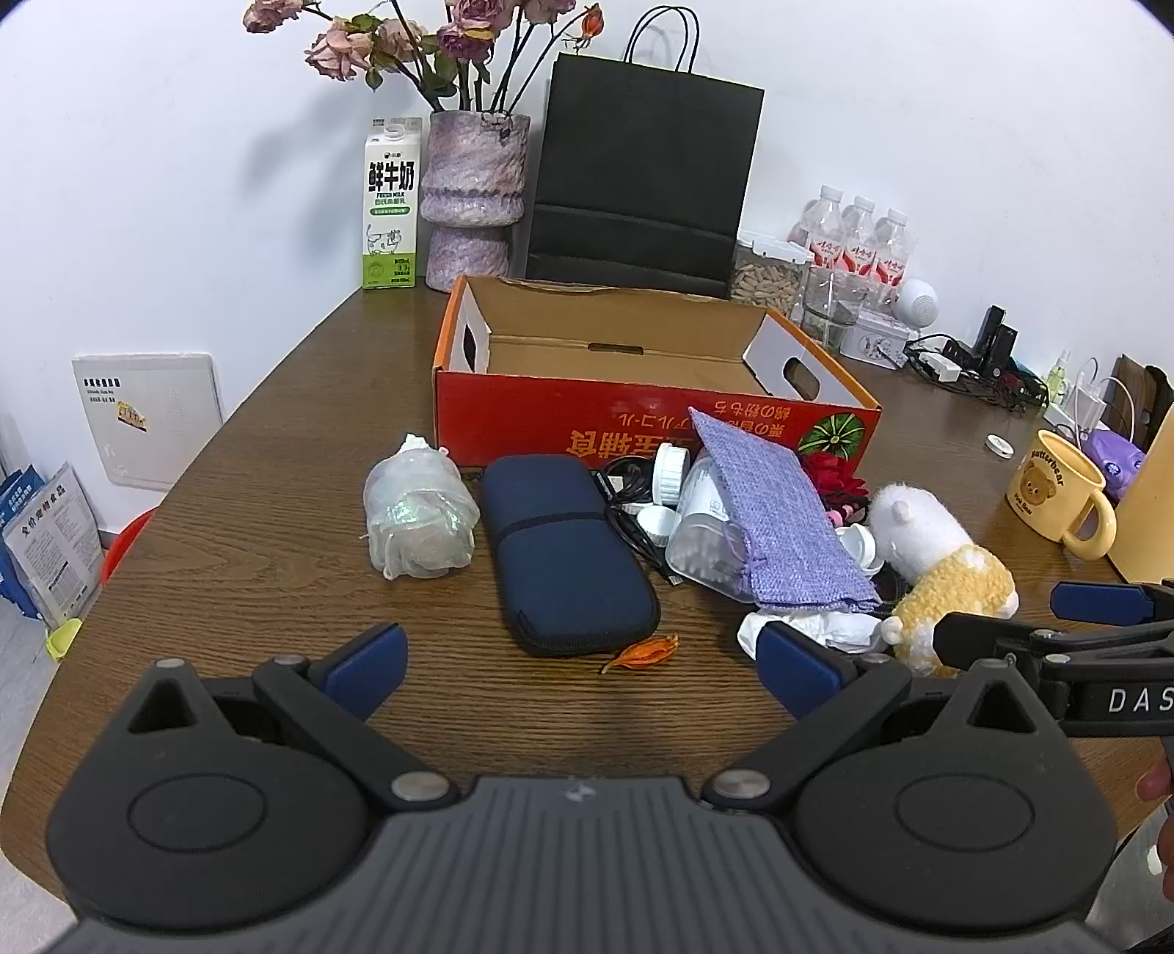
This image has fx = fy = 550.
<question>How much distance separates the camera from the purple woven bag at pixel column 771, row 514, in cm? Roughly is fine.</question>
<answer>Around 28 cm.</answer>
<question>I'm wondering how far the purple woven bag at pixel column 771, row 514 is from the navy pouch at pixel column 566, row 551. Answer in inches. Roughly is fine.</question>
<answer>Approximately 4 in.</answer>
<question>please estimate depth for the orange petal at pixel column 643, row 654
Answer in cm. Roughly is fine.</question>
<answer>I'd estimate 25 cm.</answer>
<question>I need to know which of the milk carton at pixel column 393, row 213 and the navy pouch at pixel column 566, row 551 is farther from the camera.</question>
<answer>The milk carton, by depth.</answer>
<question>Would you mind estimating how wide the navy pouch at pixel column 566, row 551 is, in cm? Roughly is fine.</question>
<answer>About 7 cm, judging by the image.</answer>
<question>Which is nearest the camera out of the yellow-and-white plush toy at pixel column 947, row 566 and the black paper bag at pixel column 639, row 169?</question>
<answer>That's the yellow-and-white plush toy.</answer>
